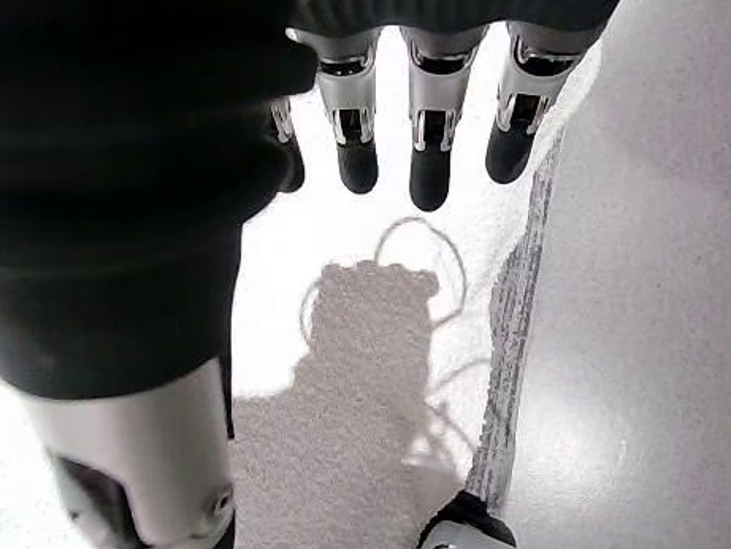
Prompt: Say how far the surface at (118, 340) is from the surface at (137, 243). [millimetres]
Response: About 13 mm.

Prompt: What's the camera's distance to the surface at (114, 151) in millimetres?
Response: About 47 mm.

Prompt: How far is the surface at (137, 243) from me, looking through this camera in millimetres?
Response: About 52 mm.

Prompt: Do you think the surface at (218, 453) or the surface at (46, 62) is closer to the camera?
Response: The surface at (46, 62).

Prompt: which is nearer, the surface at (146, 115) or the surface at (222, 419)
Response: The surface at (146, 115).

